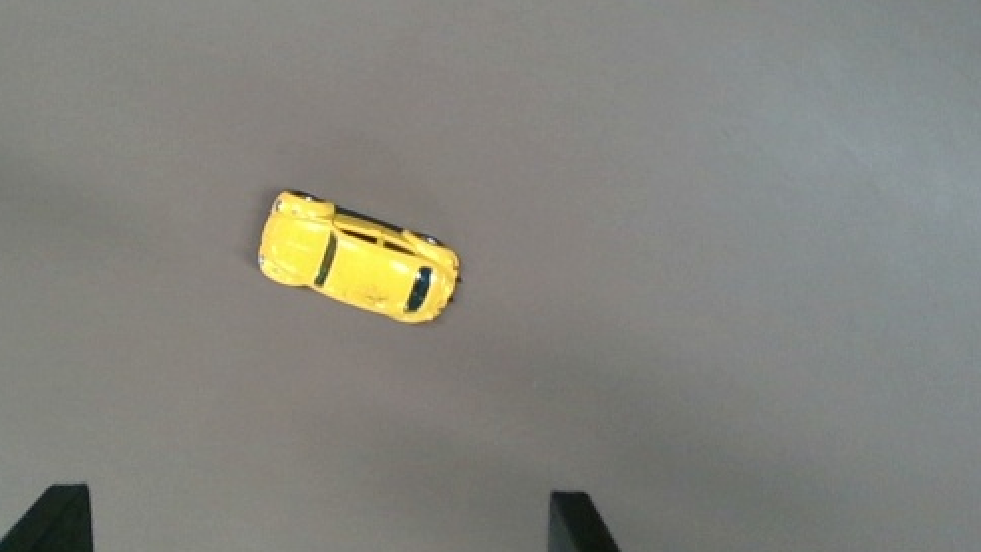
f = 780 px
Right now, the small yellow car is 231mm from the gripper tips.
